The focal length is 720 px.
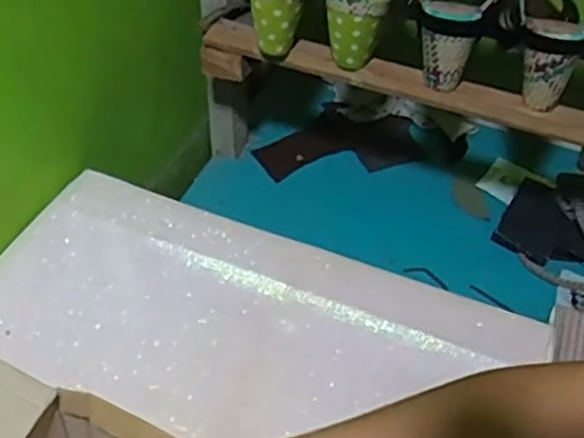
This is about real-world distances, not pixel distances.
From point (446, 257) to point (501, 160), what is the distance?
7.64 inches

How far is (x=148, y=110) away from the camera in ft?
2.992

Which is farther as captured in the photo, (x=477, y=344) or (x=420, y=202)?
(x=420, y=202)

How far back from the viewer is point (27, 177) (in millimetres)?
730

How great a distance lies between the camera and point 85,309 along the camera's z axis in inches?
26.43

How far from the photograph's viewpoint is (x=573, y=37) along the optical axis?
25.29 inches

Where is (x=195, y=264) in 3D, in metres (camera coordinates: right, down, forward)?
(-0.091, 0.043, 0.695)

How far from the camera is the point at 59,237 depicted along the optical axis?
0.715m

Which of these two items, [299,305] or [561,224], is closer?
[299,305]

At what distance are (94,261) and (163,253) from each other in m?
0.065

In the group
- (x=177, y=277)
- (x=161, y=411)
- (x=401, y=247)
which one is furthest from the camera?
(x=401, y=247)

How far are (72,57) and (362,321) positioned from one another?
0.398 meters

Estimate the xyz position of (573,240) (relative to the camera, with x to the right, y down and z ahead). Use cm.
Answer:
(34.8, 2.7, 87.8)

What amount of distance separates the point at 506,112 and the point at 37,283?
47.6 cm

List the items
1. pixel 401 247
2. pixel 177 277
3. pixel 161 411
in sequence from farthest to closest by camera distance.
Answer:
pixel 401 247 → pixel 177 277 → pixel 161 411

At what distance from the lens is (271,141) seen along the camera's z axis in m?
1.018

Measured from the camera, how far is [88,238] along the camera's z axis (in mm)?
715

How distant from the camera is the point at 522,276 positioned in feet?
2.856

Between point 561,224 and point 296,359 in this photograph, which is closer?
point 296,359

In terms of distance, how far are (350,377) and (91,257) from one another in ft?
0.891

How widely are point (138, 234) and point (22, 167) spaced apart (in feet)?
0.430

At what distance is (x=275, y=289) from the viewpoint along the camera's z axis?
675mm

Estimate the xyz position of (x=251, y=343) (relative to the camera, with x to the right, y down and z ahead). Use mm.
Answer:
(-36, 111, 652)
